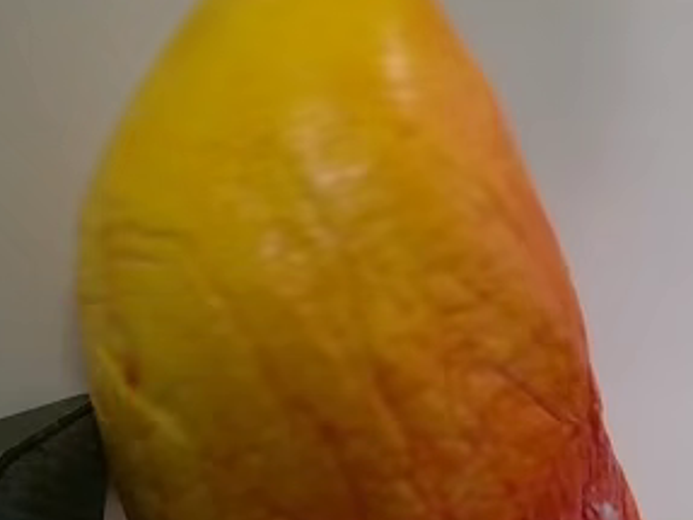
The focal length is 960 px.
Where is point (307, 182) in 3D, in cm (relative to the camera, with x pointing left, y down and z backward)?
(0.3, -0.5, -6.9)

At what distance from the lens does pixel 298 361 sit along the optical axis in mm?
68

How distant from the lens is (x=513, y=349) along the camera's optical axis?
72 mm

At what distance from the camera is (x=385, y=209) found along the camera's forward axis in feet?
0.226

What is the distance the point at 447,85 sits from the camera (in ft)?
0.245

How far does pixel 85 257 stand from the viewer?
78 mm

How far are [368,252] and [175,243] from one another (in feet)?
0.047

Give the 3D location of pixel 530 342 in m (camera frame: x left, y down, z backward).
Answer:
(-0.014, 0.006, -0.073)

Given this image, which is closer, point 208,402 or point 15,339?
point 208,402

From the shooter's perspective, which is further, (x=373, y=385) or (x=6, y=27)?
(x=6, y=27)

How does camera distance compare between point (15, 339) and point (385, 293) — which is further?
point (15, 339)

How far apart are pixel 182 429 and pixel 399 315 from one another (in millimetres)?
19

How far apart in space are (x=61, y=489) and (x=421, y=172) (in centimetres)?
3.8

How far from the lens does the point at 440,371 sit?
69mm

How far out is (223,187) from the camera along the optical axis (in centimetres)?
7.0

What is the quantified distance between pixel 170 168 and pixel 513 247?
26 mm

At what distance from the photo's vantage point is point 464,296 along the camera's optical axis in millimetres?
70

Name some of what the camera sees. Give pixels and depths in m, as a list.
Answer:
- yellow-and-red mango (368, 455): 0.068 m
